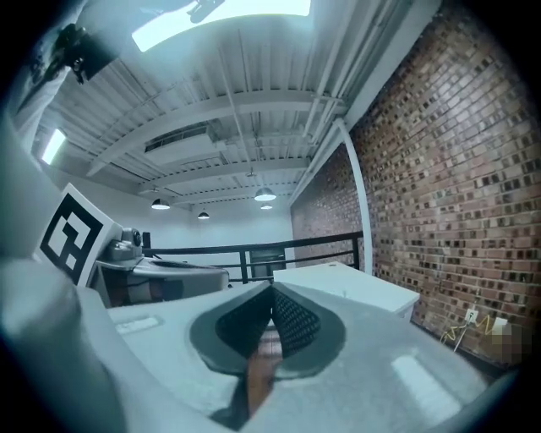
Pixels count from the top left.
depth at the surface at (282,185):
4.9 metres
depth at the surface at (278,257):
6.9 metres
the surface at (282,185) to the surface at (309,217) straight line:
1.8 metres
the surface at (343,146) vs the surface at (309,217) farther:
The surface at (309,217)
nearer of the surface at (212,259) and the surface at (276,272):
The surface at (276,272)
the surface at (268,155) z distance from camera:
3.1 metres
